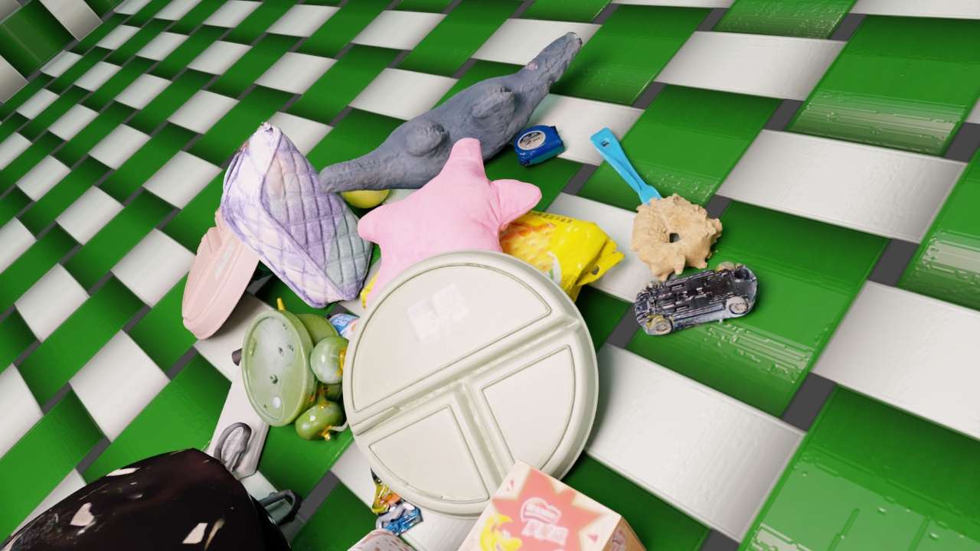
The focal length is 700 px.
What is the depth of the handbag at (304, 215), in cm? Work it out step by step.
Edges: (235, 154), (357, 295)
Real size across the view ~ 21.3 cm
Size in pixels = sqrt((357 - 235)**2 + (295 - 154)**2) = 186 px
Distance = focal length * real size / size in pixels = 700 * 21.3 / 186 = 80.2 cm
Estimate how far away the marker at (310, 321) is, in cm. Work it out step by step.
Edges: (231, 354), (333, 327)
Real size across the view ~ 12.4 cm
Size in pixels = sqrt((333 - 231)**2 + (354 - 327)**2) = 106 px
Distance = focal length * real size / size in pixels = 700 * 12.4 / 106 = 81.9 cm
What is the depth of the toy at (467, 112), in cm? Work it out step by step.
Edges: (320, 188), (583, 40)
Real size across the view ~ 36.4 cm
Size in pixels = sqrt((583 - 320)**2 + (188 - 40)**2) = 302 px
Distance = focal length * real size / size in pixels = 700 * 36.4 / 302 = 84.4 cm
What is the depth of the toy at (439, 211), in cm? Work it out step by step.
Edges: (364, 305), (521, 181)
Real size across the view ~ 19.0 cm
Size in pixels = sqrt((521 - 364)**2 + (305 - 181)**2) = 200 px
Distance = focal length * real size / size in pixels = 700 * 19.0 / 200 = 66.5 cm
